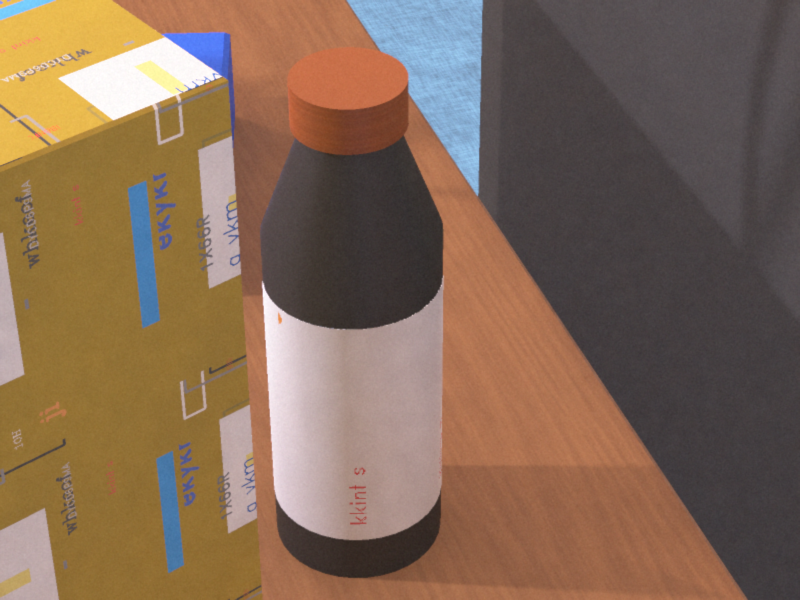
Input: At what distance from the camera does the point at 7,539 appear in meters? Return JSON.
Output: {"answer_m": 0.403}
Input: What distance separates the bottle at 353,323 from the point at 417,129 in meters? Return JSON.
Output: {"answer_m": 0.254}
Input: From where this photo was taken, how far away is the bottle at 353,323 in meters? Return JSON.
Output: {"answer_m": 0.512}
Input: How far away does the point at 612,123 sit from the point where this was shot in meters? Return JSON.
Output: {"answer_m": 0.948}
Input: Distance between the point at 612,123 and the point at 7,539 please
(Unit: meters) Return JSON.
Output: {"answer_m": 0.588}
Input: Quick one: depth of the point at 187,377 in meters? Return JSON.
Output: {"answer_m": 0.415}
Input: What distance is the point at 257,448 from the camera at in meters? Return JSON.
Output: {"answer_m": 0.612}
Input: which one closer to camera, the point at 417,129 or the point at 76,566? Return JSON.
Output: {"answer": "point at 76,566"}
